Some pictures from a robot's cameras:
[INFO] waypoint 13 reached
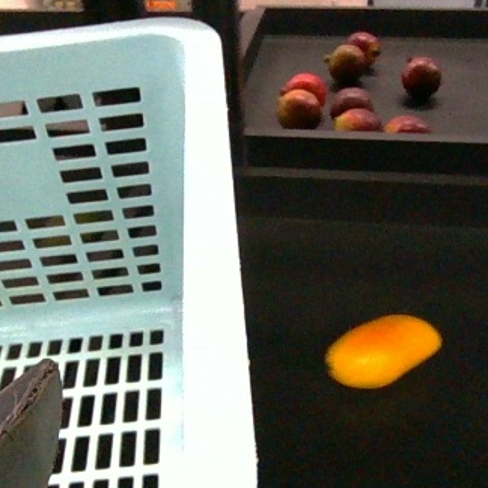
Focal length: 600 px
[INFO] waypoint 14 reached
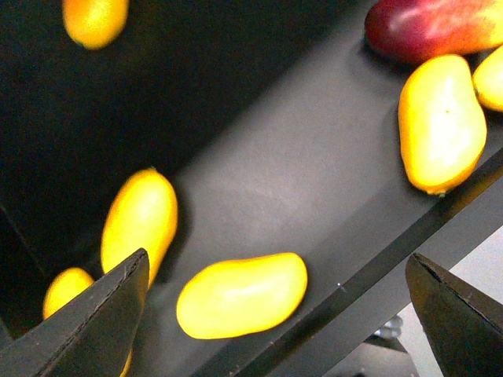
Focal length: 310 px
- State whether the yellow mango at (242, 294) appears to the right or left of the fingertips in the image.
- Left.
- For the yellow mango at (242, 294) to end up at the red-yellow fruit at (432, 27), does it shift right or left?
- Right.
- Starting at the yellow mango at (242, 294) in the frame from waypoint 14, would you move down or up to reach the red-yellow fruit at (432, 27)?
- Up.
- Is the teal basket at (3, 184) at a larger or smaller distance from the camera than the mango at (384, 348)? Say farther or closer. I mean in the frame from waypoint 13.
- Closer.
